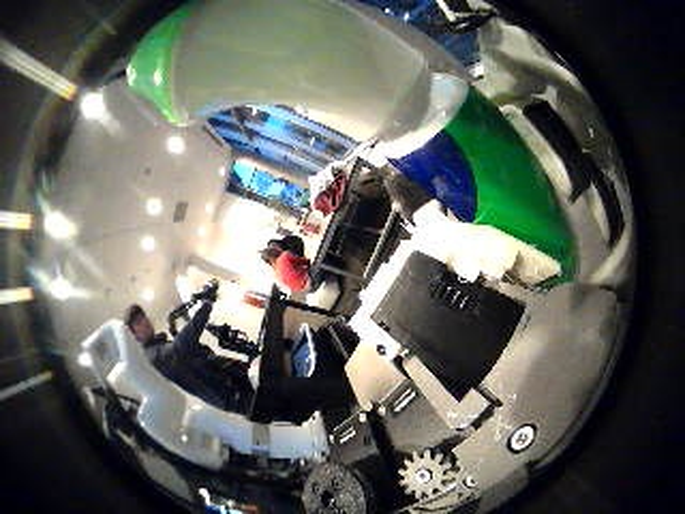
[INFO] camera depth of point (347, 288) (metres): 1.9
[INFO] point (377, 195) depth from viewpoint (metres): 2.1
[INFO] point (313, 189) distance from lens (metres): 1.4
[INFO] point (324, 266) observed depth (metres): 1.3
